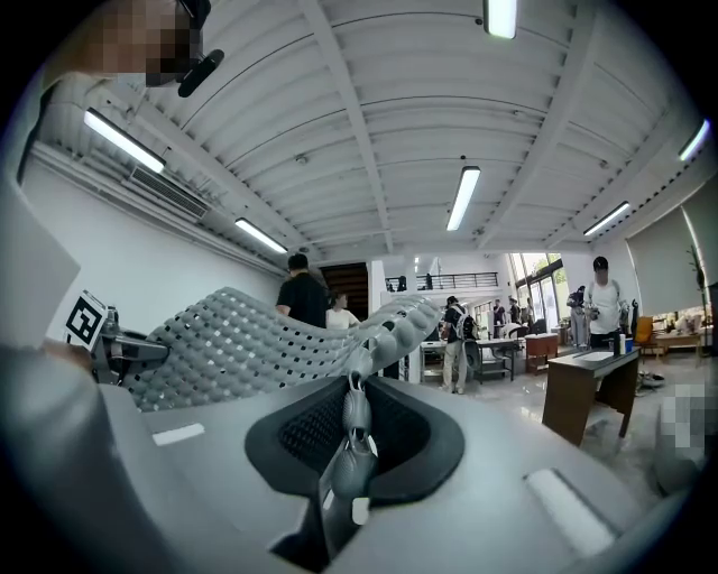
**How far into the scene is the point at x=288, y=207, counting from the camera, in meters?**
~2.35 m

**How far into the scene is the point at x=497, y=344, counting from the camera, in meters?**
~2.42 m

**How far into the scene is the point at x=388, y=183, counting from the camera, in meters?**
~1.94 m

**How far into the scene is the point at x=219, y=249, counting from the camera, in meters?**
~2.70 m

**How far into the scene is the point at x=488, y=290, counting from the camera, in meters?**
~4.70 m

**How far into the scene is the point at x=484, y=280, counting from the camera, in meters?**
~4.74 m

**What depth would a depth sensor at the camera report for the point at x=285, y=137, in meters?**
~1.26 m

